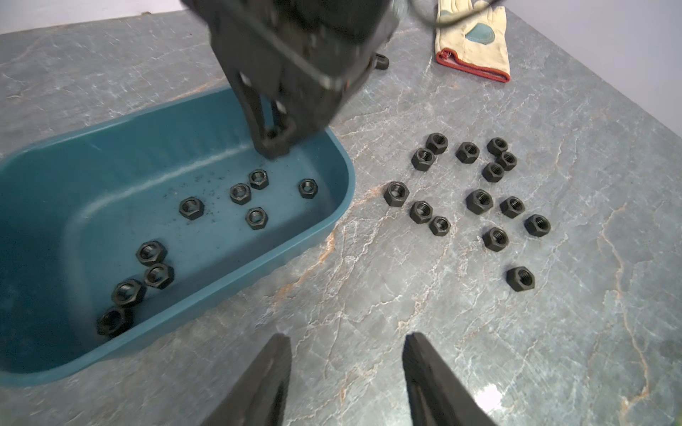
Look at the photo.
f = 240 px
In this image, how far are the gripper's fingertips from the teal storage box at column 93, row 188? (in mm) 262 mm
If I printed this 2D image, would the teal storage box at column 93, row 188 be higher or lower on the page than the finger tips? higher
